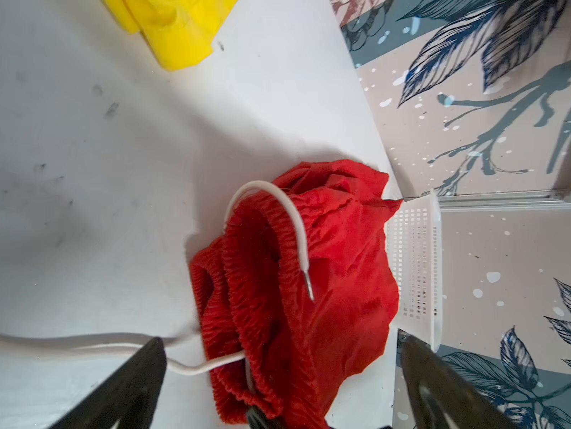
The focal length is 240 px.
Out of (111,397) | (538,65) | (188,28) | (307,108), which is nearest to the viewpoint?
(111,397)

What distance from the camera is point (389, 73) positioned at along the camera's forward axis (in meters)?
0.513

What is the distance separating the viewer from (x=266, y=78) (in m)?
0.246

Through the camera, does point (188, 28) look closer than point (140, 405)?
No

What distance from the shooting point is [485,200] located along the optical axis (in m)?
0.782

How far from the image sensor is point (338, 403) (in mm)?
376

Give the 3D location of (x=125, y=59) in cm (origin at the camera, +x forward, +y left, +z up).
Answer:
(14.0, 9.5, 8.6)

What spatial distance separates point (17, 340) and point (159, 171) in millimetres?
100

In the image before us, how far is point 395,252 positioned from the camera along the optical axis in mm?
618

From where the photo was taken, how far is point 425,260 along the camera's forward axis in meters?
0.552

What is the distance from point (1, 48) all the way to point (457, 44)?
601 mm

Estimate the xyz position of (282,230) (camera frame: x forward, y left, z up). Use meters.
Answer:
(0.139, 0.002, -0.008)

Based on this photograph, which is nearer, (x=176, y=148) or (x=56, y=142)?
(x=56, y=142)

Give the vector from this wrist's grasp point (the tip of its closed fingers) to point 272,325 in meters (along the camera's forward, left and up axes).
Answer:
(0.064, 0.007, -0.019)

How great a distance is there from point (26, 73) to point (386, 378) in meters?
0.760

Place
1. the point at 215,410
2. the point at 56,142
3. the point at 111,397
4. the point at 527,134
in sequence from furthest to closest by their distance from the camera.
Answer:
the point at 527,134 → the point at 215,410 → the point at 56,142 → the point at 111,397

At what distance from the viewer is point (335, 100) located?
386 mm

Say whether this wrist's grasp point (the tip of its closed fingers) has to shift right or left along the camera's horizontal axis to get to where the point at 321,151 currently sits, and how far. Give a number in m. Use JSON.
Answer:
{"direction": "right", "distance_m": 0.053}

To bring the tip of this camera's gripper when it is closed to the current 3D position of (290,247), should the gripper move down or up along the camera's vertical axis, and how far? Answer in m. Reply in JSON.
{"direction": "up", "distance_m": 0.031}

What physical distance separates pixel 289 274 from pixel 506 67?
605mm

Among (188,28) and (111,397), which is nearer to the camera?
(111,397)

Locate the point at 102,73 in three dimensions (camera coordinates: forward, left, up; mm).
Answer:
(131, 102, 73)

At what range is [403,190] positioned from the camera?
870 millimetres

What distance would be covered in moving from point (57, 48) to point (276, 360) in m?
0.197

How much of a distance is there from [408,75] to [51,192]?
0.607 metres

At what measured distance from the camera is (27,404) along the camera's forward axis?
0.353ft

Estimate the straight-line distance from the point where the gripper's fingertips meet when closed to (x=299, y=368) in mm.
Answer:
54
